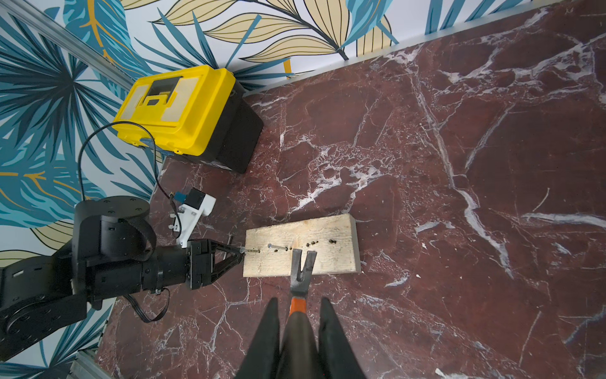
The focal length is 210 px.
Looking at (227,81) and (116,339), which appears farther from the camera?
(116,339)

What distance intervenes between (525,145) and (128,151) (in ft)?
3.16

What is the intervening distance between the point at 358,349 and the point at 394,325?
60 millimetres

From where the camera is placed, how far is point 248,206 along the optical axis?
1.574 ft

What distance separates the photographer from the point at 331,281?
345 mm

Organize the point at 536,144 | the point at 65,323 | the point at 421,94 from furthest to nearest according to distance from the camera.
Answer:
1. the point at 421,94
2. the point at 536,144
3. the point at 65,323

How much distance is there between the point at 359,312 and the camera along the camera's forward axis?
0.31 m

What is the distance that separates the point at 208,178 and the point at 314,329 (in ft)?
1.41

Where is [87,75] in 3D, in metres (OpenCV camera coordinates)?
(-0.608, -0.297, 0.613)

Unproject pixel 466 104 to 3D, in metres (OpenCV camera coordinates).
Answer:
(0.271, -0.123, 0.342)

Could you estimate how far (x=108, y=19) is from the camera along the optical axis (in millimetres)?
515

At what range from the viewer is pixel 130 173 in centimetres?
70.4

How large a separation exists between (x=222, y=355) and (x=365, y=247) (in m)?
0.32

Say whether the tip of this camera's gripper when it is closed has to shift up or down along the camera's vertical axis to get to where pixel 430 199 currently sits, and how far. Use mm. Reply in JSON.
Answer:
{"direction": "up", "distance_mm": 33}

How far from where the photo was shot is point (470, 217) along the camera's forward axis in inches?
11.50

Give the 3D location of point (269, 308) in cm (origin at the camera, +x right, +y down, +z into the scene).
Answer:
(-1.0, 4.0, 7.5)

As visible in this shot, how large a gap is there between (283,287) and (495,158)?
1.236 feet

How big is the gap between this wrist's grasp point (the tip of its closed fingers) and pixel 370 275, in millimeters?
265

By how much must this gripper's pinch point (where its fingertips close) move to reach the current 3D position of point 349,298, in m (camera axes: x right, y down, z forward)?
(0.079, 0.110, 0.230)

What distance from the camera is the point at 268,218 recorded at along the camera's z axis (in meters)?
0.45

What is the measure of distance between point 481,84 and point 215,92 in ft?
1.51

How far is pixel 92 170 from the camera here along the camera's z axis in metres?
0.62

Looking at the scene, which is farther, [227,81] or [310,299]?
[227,81]

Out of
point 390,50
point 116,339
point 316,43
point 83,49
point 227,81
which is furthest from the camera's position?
point 83,49

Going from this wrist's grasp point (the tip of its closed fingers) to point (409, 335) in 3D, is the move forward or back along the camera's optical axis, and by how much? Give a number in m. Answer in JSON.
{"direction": "forward", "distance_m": 0.184}

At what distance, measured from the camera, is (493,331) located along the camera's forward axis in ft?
0.81

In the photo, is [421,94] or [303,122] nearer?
[421,94]
